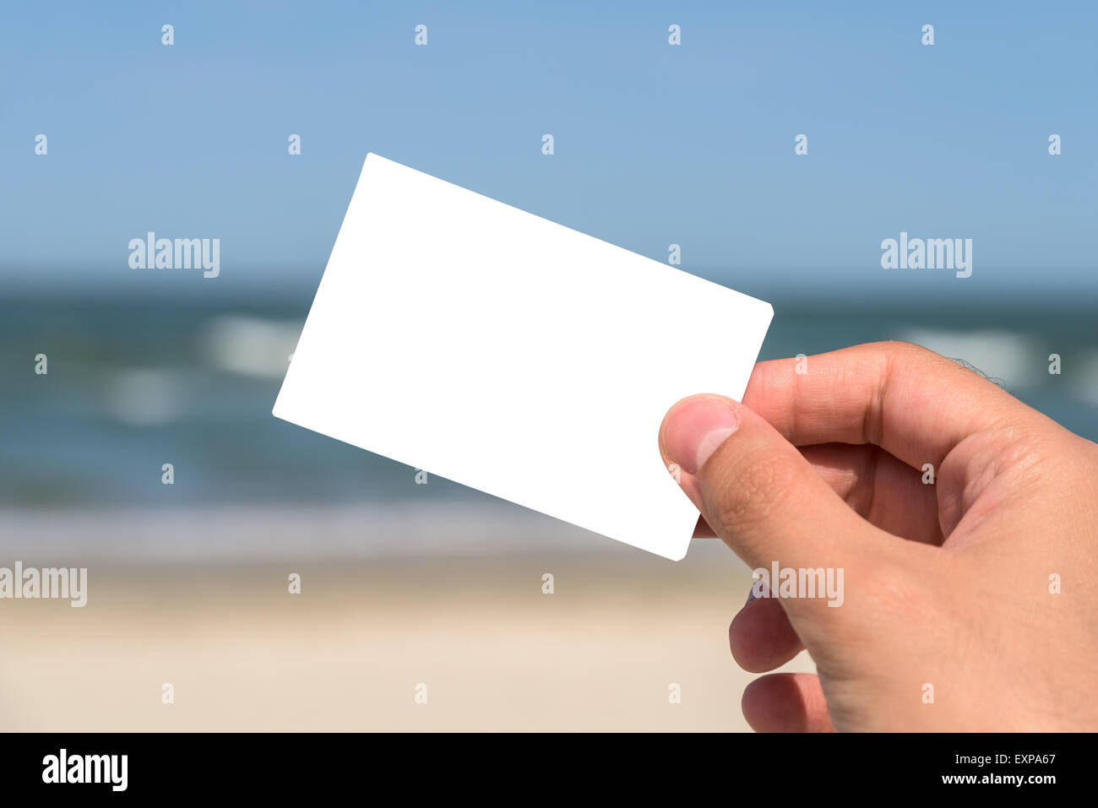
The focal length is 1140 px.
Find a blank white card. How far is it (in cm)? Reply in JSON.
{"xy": [515, 355], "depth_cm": 22.6}
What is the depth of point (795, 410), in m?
0.255
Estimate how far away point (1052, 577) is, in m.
0.194
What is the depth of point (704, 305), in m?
0.224
